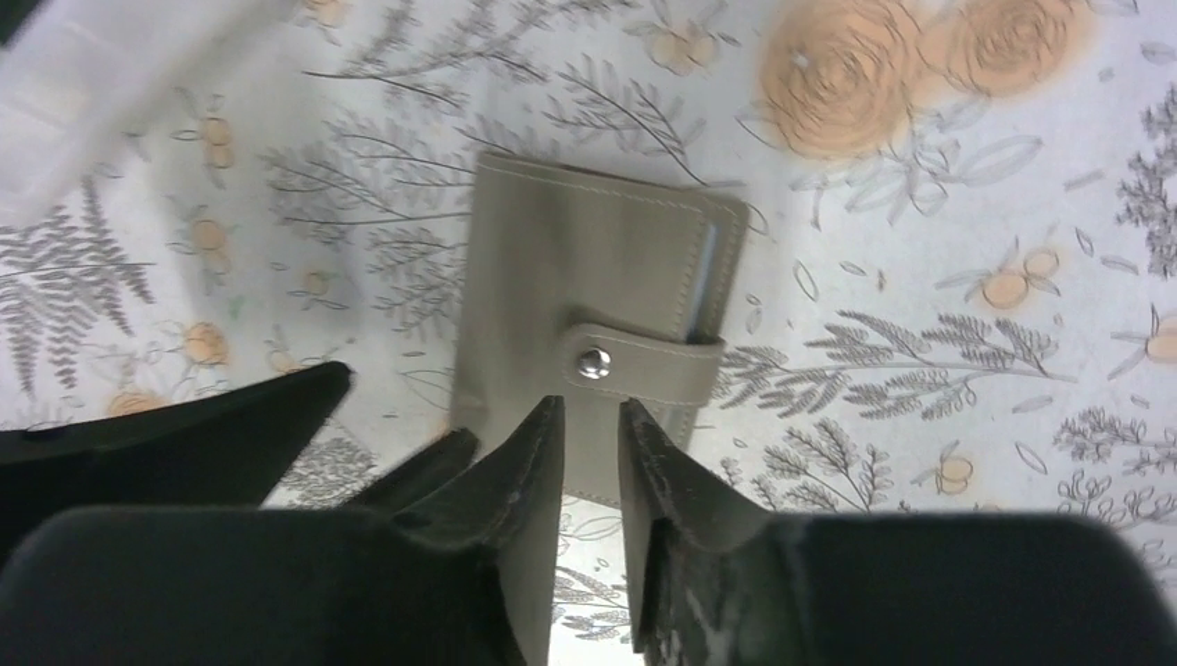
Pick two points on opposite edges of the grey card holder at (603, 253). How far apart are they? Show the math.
Actual size: about 8.4 cm
Edge pixels: (566, 436), (615, 177)
Apparent size = sqrt((615 - 566)^2 + (436 - 177)^2) = 264 px
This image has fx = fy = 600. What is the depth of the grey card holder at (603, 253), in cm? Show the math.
Depth = focal length * actual size / apparent size = 600 * 8.4 / 264 = 19.1 cm
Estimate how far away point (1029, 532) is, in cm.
3.4
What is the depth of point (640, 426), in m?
0.12
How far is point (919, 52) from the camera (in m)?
0.16
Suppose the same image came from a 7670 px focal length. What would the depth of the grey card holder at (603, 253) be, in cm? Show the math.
Depth = focal length * actual size / apparent size = 7670 * 8.4 / 264 = 244.0 cm
